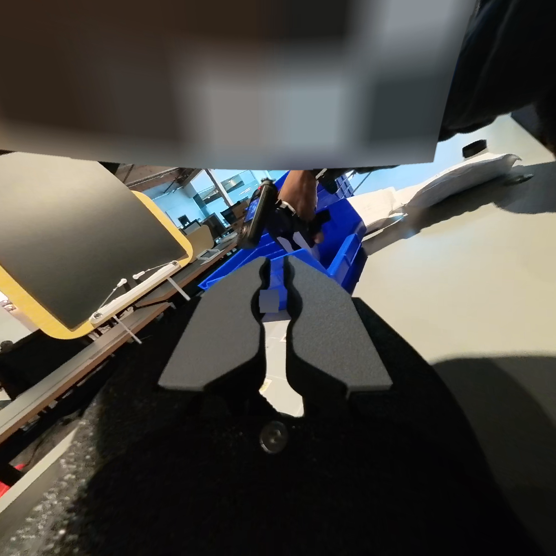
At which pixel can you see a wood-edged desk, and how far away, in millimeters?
(75, 370), 1400 millimeters

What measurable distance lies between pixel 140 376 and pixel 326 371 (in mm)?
52

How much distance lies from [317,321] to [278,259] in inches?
10.16

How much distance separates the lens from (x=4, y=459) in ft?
3.844

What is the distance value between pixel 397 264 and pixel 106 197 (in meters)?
0.657

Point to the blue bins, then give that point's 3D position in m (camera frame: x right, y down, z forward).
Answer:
[346, 259], at (0.106, -0.029, 0.361)

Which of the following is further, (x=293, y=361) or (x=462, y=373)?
(x=462, y=373)

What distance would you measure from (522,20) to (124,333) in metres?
1.908

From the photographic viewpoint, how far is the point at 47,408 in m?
1.477

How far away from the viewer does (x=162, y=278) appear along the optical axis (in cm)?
56.0

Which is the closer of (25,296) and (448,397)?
(448,397)

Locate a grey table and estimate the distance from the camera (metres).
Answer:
[451,286], 0.260 metres

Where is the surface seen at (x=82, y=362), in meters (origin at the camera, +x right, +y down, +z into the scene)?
(-1.224, 0.530, 1.460)

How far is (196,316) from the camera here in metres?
0.085

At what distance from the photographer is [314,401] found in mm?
73

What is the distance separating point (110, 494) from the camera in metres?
0.041

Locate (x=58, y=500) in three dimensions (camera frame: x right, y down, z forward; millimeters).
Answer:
(-41, 42, 44)

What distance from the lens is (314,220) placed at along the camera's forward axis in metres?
0.430

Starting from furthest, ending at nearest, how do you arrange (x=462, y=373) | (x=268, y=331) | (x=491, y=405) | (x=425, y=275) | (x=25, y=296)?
(x=25, y=296)
(x=268, y=331)
(x=425, y=275)
(x=462, y=373)
(x=491, y=405)

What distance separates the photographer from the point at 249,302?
3.62 inches
